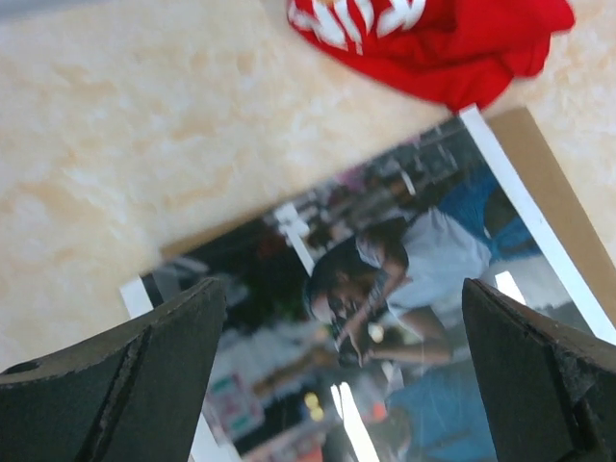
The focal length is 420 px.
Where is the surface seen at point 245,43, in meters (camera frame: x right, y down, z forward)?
(-0.050, -0.152, 0.341)

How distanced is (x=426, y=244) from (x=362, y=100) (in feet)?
0.412

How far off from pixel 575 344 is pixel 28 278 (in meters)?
0.337

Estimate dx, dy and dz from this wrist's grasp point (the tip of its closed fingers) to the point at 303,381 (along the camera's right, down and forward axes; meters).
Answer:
(-0.015, 0.083, 0.133)

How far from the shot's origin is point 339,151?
0.320m

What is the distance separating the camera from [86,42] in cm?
34.5

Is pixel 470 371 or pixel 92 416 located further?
pixel 470 371

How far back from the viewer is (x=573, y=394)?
0.236 ft

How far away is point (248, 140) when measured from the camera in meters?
0.324

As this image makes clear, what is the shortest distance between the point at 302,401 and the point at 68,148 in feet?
0.832

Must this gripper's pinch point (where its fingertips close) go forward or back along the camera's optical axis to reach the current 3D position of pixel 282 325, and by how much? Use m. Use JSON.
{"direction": "forward", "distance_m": 0.141}

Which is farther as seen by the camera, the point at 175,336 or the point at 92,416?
the point at 175,336

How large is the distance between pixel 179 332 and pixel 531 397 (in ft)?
0.285

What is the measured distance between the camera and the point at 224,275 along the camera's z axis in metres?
0.298

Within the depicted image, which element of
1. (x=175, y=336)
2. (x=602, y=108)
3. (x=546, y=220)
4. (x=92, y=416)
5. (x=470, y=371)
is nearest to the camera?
(x=92, y=416)

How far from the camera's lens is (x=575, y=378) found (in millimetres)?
71

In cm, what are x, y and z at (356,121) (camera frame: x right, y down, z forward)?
(3.9, -8.6, 32.5)

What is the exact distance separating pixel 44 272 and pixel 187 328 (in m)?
0.245

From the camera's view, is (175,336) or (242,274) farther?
(242,274)

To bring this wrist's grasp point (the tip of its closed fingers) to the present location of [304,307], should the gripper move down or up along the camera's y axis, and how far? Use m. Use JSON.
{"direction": "down", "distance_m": 0.034}

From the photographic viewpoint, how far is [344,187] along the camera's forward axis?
31.0 centimetres

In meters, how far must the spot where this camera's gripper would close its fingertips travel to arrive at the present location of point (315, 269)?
0.150

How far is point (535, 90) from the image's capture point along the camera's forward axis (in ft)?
1.075

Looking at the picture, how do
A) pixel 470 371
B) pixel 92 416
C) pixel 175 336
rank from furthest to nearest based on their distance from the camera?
1. pixel 470 371
2. pixel 175 336
3. pixel 92 416

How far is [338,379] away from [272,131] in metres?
0.189

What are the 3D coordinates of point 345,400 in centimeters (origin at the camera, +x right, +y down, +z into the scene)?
(2.5, 11.5, 27.9)

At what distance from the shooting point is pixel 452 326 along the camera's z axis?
0.287 metres
